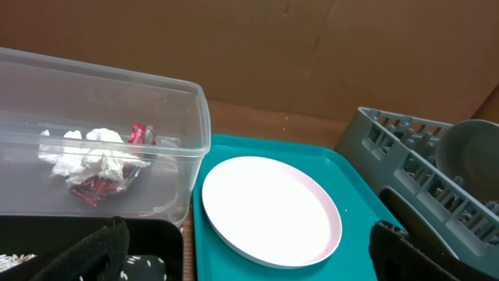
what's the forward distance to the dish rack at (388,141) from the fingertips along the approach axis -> 33.2 centimeters
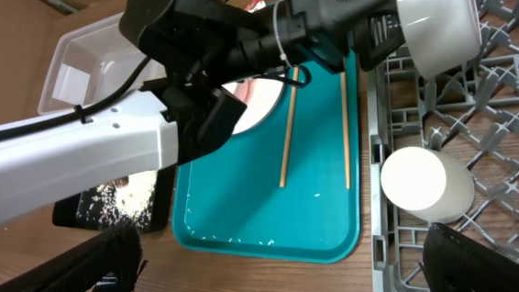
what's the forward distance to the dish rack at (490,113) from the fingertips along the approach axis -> 24.1 centimeters
